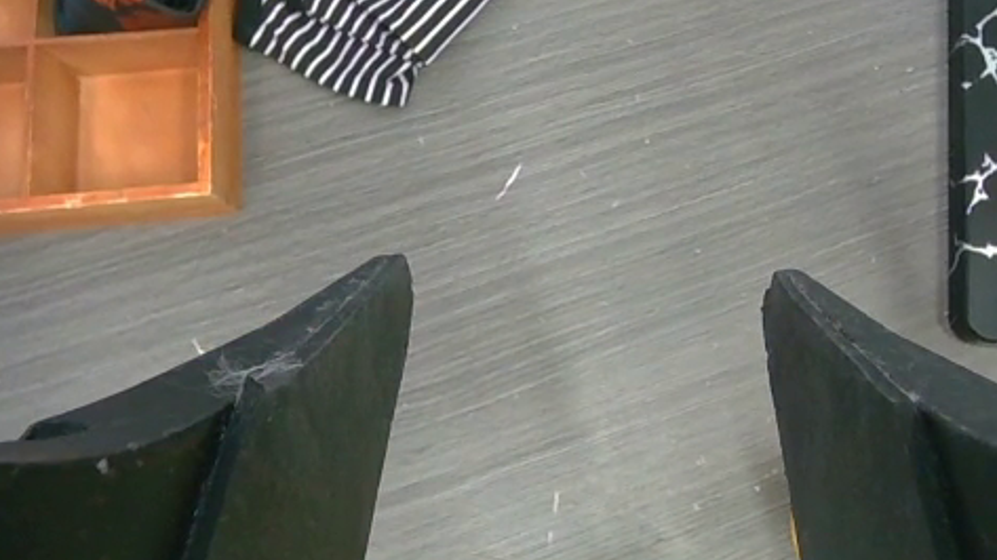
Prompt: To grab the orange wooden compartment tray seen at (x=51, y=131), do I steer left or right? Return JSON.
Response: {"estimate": "left"}

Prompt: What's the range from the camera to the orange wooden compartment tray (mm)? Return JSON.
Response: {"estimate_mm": 428}

